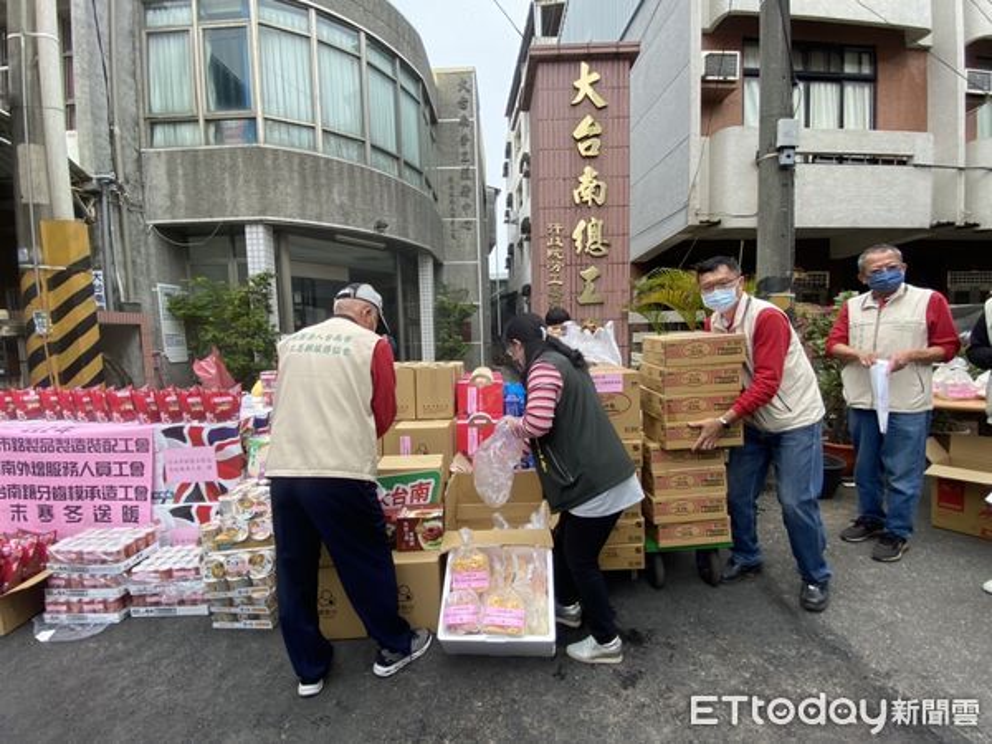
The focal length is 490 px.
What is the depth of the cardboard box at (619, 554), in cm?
285.0
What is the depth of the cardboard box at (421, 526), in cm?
270.1
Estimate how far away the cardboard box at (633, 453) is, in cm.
290.8
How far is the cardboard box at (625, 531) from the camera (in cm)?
282.0
